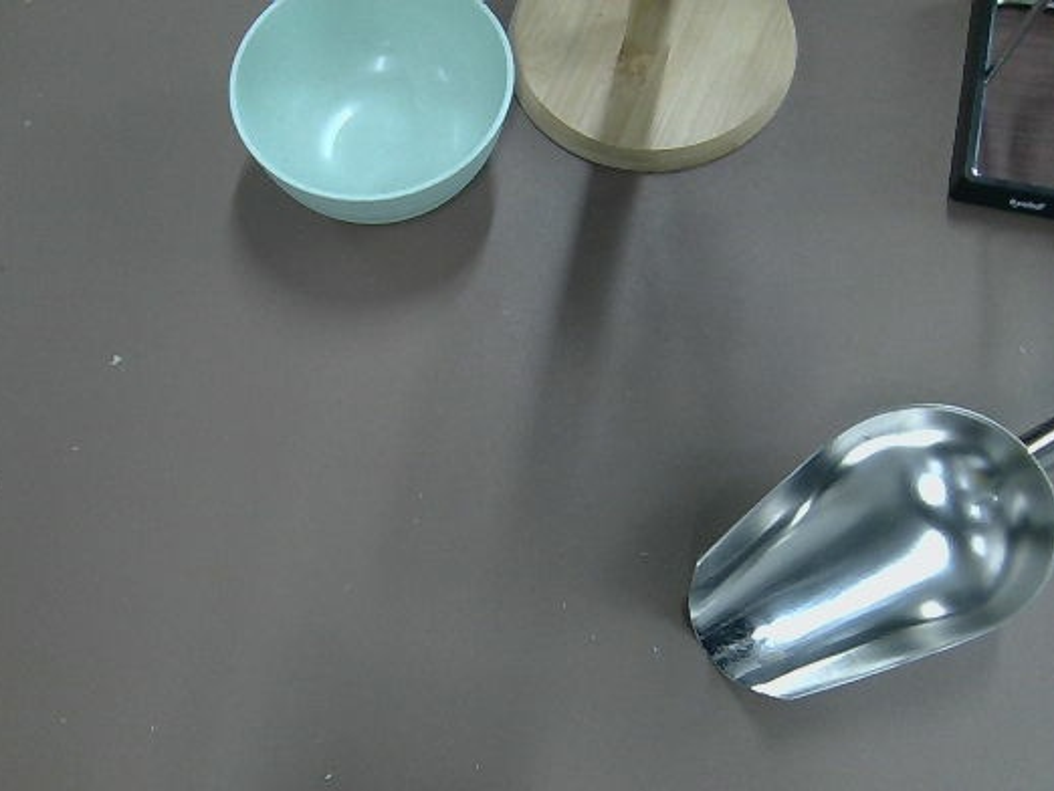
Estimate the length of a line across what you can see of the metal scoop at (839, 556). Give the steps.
Real size ≈ 15.0 cm
Opposite edges: (689, 610), (1049, 483)
Size in the image = √((1049 − 689)² + (610 − 483)²) = 382 px
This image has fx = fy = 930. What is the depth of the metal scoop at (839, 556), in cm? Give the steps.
Depth = focal length × real size / size in the image = 930 × 15.0 / 382 = 36.5 cm
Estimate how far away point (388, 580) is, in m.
0.428
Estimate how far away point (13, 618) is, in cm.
43.4
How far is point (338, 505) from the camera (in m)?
0.440
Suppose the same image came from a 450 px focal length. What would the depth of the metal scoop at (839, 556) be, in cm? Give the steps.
Depth = focal length × real size / size in the image = 450 × 15.0 / 382 = 17.7 cm
